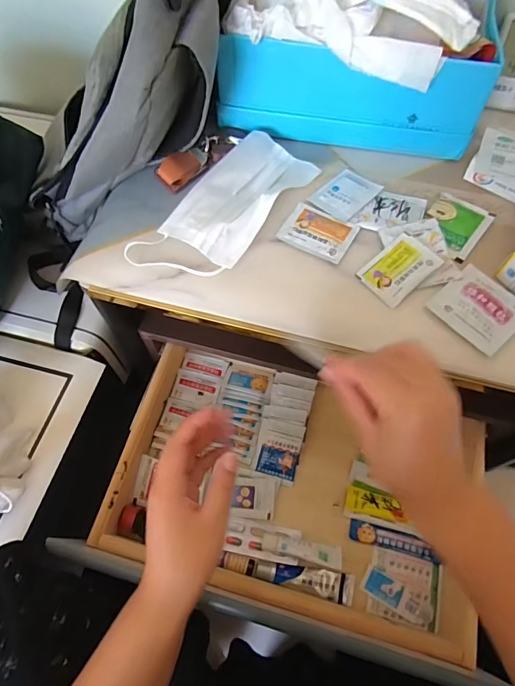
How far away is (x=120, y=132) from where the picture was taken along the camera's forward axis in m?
0.36

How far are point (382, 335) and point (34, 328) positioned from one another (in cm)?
43.3

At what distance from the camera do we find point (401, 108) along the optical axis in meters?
0.43

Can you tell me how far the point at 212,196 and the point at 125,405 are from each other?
1.253 feet

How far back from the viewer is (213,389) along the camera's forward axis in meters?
0.59

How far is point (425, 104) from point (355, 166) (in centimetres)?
8.6

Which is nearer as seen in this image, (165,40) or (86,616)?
(165,40)

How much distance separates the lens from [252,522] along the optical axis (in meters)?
0.53

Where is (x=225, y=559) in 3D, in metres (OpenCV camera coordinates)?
(-0.039, 0.257, 0.501)

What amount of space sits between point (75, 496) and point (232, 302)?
0.41 m

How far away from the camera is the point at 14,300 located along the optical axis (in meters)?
0.56

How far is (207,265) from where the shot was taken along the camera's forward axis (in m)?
0.41

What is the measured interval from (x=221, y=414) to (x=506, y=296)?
0.28 meters

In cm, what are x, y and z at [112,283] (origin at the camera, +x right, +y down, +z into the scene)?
(-14.0, -5.7, 40.5)

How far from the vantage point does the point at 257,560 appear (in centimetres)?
50.5

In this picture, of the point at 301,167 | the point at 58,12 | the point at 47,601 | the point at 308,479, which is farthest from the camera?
the point at 58,12

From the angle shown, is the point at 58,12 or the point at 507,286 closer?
the point at 507,286

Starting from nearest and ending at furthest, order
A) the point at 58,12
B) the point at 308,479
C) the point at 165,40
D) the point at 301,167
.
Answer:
1. the point at 165,40
2. the point at 301,167
3. the point at 308,479
4. the point at 58,12

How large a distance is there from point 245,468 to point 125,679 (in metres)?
0.29

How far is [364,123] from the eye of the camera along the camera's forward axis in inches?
17.97

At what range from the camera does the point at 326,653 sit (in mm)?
705

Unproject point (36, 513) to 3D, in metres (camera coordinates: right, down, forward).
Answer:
(-0.237, 0.183, 0.450)

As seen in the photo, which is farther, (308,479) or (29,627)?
(308,479)
